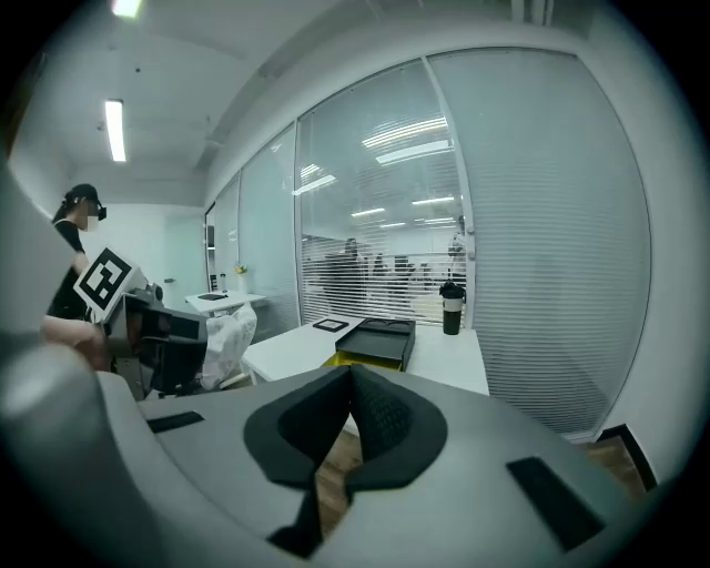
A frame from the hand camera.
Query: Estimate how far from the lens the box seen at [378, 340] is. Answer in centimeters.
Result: The depth is 50 cm.
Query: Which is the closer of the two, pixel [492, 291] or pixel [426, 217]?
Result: Pixel [492, 291] is closer to the camera.
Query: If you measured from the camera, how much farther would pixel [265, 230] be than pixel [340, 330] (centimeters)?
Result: 58 cm, approximately.
